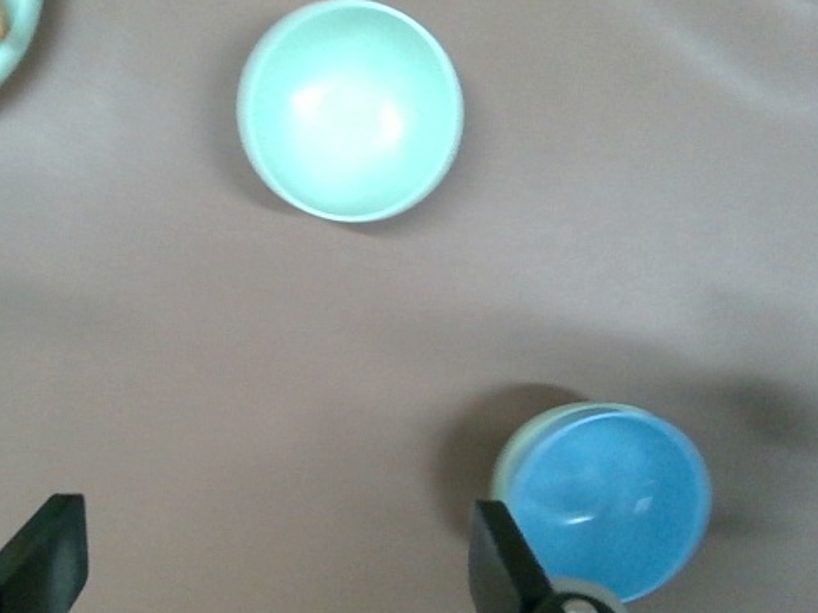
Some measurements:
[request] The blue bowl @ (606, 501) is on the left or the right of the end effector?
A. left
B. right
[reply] B. right
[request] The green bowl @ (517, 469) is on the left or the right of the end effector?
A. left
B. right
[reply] B. right
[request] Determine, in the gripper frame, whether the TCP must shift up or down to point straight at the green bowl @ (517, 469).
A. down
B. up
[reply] A. down
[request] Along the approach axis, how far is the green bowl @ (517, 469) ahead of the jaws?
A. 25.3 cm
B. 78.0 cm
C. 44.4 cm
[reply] A. 25.3 cm
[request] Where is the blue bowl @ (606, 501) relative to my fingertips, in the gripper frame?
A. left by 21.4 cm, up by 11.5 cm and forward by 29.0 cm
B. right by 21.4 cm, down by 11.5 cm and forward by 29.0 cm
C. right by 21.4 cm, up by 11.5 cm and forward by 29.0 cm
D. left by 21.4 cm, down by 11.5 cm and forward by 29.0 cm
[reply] B. right by 21.4 cm, down by 11.5 cm and forward by 29.0 cm
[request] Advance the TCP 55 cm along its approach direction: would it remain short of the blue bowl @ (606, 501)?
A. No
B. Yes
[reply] A. No
